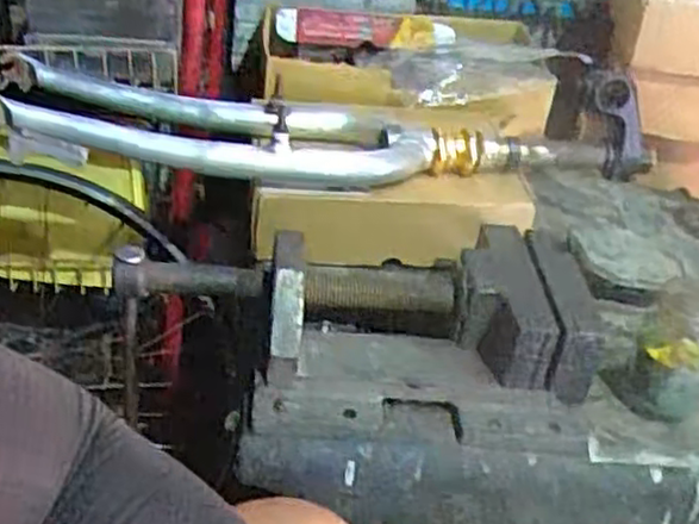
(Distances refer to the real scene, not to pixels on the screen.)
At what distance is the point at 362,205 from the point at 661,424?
0.317 m

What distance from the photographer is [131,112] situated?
859 millimetres

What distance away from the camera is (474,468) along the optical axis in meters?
0.647

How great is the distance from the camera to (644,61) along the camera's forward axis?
93.9cm

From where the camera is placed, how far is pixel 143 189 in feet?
3.365

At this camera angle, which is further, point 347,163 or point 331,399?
point 347,163

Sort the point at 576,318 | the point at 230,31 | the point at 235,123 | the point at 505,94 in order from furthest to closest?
the point at 230,31 → the point at 505,94 → the point at 235,123 → the point at 576,318

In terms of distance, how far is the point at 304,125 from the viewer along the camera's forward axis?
0.857 metres

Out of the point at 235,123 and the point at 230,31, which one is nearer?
the point at 235,123

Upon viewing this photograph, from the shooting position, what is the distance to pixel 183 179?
1111 millimetres

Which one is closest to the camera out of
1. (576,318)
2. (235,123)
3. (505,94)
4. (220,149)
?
(576,318)

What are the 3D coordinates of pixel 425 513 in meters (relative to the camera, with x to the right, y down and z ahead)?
(0.058, 0.191, 0.659)

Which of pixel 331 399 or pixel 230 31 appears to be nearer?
pixel 331 399

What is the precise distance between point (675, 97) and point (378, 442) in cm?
55.4

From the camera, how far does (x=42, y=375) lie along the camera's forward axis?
0.409 meters

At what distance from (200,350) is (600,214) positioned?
1.604ft

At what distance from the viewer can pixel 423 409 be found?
671mm

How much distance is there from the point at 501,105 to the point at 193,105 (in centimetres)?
34.1

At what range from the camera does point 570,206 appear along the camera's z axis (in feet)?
3.290

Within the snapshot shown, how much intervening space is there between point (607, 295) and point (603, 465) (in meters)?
0.212

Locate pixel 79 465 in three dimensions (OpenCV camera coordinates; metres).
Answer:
(-0.123, 0.092, 0.389)

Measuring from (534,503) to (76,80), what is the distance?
561mm

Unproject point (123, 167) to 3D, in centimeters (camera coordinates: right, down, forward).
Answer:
(-25.9, -10.8, 98.2)
